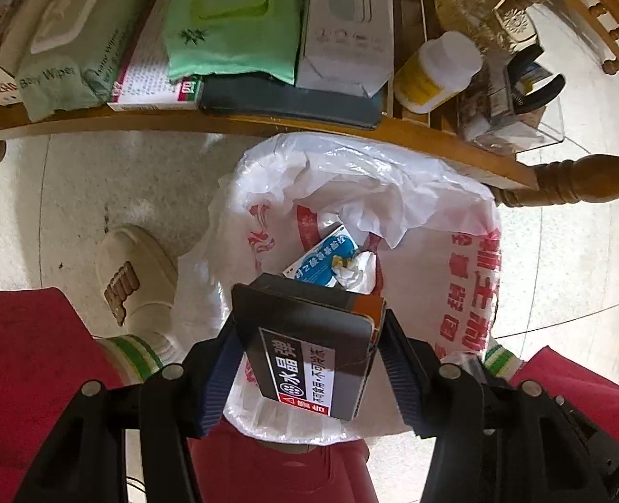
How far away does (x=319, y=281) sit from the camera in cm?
38.6

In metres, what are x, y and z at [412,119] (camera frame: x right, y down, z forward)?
(0.098, -0.125, 0.245)

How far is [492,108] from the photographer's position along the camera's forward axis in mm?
194

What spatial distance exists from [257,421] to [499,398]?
187mm

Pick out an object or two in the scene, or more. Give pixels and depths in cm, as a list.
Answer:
- dark box (309, 350): 9.5 cm
- white bag-lined bin (414, 207): 24.9 cm
- lined trash bin (466, 255): 24.9 cm

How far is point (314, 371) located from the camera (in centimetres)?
10.1

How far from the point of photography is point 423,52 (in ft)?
0.575

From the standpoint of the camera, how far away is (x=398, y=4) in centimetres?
23.8

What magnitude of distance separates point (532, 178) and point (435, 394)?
34.6cm

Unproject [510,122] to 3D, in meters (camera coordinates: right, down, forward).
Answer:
(0.176, -0.111, 0.191)

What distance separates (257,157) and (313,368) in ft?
0.436

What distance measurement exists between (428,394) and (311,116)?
0.210m

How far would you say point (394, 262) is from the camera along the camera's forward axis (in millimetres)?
362

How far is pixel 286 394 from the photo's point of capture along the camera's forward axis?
118 millimetres

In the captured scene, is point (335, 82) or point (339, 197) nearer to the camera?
point (335, 82)

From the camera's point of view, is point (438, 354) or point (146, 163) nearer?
point (438, 354)

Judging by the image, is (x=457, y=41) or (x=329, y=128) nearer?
(x=457, y=41)

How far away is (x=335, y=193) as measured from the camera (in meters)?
0.266
